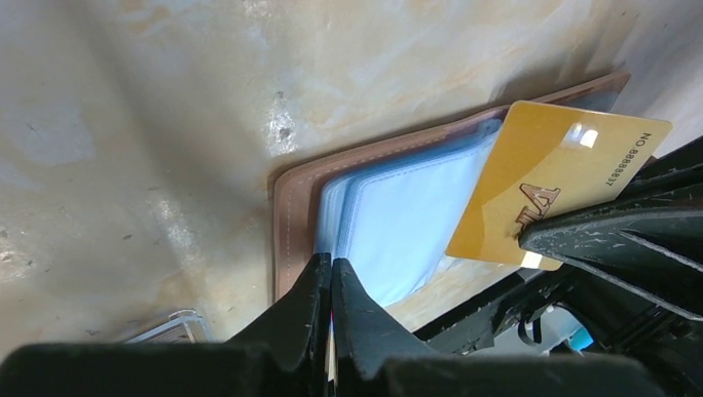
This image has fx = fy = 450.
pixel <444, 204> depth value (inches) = 6.8
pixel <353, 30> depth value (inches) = 4.1
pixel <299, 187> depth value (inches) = 5.1
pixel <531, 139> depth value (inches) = 6.3
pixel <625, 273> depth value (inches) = 7.6
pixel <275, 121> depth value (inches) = 4.3
